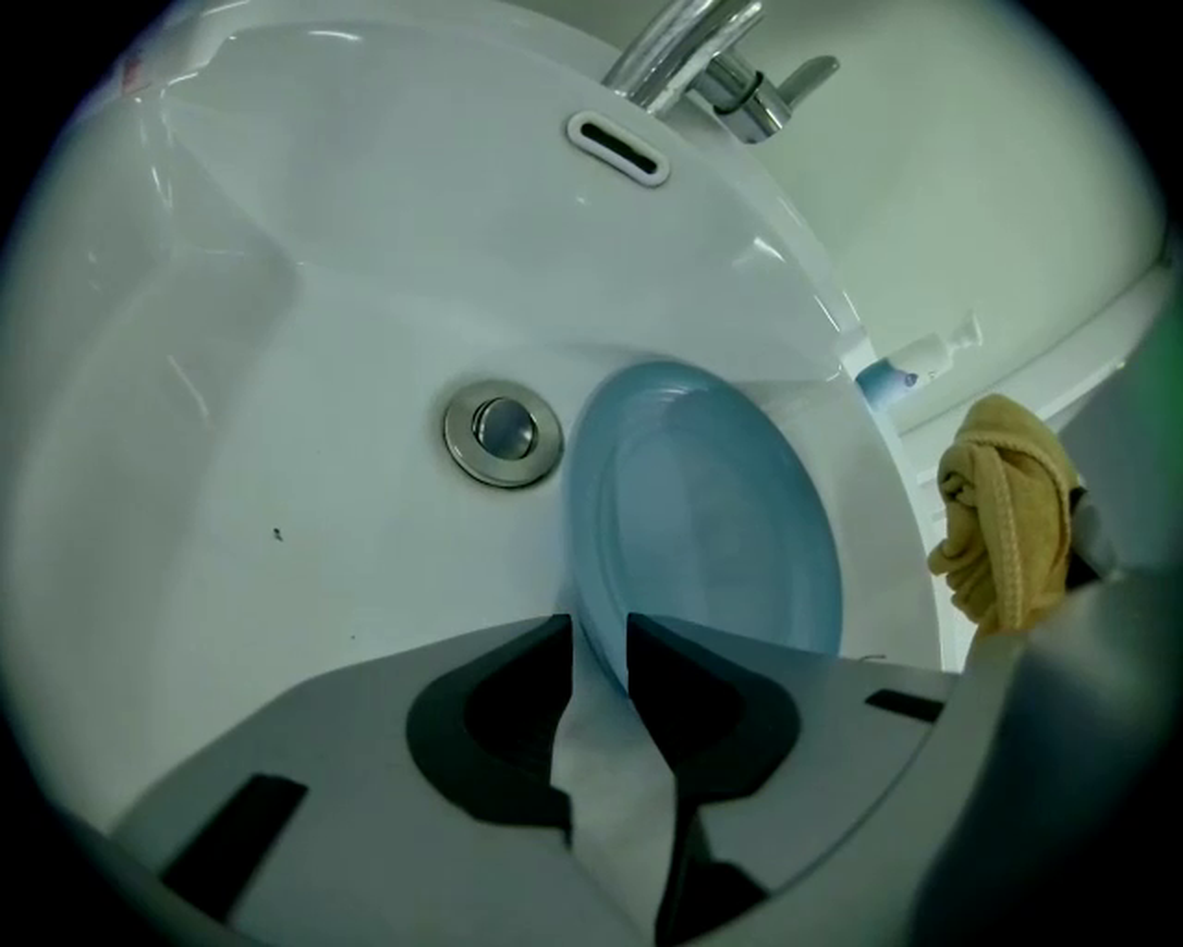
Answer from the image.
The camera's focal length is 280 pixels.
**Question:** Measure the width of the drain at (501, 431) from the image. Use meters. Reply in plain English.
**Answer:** In reality, the drain at (501, 431) is 0.060 meters wide.

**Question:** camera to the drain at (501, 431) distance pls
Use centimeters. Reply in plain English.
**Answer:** The distance from the camera to the drain at (501, 431) is 13.6 centimeters.

